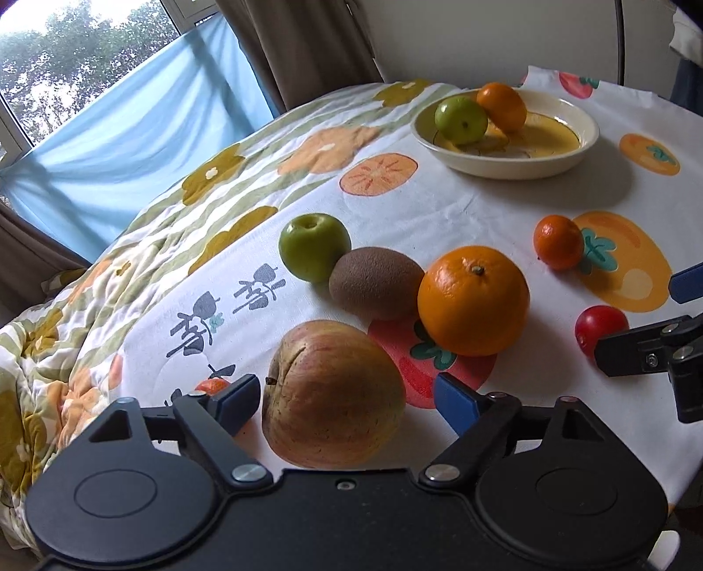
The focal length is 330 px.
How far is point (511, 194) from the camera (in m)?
0.242
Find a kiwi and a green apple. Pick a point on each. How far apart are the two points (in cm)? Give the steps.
Kiwi: pixel (376, 282), depth ≈ 19.5 cm
Green apple: pixel (460, 120), depth ≈ 26.9 cm
Offset in the image plane ≈ 19.2 cm
Depth offset = 26.9 − 19.5 = 7.4 cm
Straight-line distance = √(offset in the image plane² + depth offset²) = √(19.2² + 7.4²) = 20.6 cm
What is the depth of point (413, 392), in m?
0.177
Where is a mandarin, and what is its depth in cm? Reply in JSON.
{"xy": [558, 240], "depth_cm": 17.0}
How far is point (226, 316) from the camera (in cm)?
27.1
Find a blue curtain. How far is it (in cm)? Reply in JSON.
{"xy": [132, 132], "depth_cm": 108.8}
